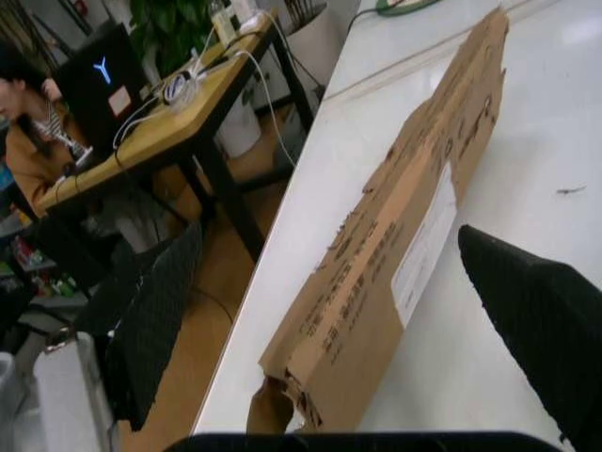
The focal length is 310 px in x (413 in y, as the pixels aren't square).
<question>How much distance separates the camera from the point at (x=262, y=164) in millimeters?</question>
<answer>2274 mm</answer>
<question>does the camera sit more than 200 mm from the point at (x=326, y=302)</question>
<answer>no</answer>
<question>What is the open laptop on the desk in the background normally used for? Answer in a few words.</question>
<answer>Computer work</answer>
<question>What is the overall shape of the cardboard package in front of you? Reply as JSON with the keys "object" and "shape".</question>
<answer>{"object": "cardboard package", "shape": "long and narrow"}</answer>
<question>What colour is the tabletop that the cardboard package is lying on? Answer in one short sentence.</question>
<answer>The tabletop is white.</answer>
